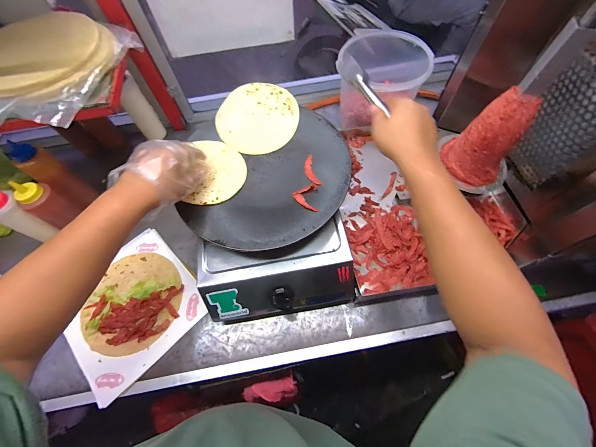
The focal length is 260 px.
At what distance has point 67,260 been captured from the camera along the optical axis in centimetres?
32.2

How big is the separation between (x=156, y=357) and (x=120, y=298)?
15.7cm

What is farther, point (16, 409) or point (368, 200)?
point (368, 200)

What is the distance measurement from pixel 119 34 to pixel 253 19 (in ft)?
0.930

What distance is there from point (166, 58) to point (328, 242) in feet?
1.994

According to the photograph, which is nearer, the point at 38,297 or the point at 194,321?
the point at 38,297

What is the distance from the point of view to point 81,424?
1.316 meters

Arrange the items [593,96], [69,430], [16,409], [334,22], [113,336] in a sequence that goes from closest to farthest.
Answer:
[16,409], [593,96], [113,336], [69,430], [334,22]

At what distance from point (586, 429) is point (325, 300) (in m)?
0.336

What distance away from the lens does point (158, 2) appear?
55.5 centimetres

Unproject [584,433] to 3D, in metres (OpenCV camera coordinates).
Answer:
(0.239, 0.175, 0.219)

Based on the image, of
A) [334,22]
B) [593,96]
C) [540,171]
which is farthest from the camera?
[334,22]

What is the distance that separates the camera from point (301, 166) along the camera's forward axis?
1.696ft

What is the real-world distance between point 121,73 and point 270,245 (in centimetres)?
41.5

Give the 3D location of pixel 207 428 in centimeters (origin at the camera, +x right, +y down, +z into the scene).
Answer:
(-12.3, 28.1, 35.9)

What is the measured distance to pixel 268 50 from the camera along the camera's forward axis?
80.67 inches

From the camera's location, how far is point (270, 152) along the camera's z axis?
0.542 meters

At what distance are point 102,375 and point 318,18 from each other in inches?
86.21

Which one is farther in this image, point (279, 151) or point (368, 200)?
point (368, 200)

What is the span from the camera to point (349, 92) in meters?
0.665

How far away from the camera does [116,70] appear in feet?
1.559

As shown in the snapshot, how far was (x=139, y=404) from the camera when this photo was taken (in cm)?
144.9

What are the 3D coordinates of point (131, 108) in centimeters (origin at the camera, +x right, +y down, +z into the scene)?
(-44.7, -30.8, 70.5)
